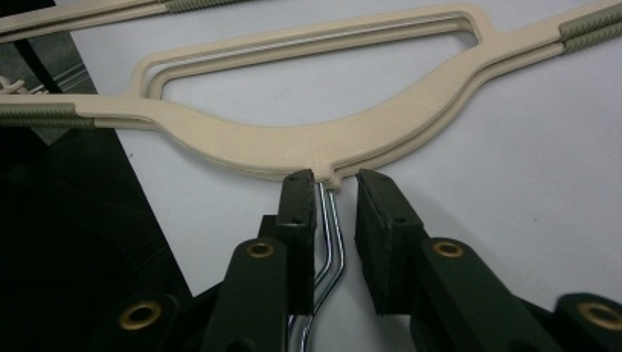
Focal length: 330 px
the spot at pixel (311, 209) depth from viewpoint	8.2 centimeters
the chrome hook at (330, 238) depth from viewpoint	9.8 centimeters
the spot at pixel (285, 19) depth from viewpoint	16.4 centimeters
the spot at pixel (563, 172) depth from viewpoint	11.2 centimeters
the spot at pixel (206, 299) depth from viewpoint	6.7 centimeters
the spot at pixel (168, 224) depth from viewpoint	11.9 centimeters
